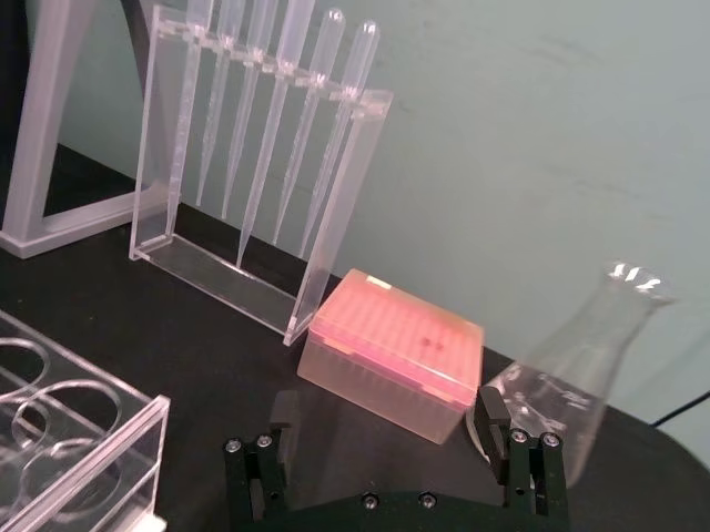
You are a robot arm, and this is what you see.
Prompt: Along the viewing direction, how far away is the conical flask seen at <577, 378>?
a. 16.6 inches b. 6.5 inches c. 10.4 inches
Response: c

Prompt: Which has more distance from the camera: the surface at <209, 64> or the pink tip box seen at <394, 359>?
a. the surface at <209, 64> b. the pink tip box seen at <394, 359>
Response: a

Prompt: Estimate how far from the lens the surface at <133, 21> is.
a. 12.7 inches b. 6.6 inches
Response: a

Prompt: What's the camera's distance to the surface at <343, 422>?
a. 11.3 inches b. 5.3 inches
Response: a

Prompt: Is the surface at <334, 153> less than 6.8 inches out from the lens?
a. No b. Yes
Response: a

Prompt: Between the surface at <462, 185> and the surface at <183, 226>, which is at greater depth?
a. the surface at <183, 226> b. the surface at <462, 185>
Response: b

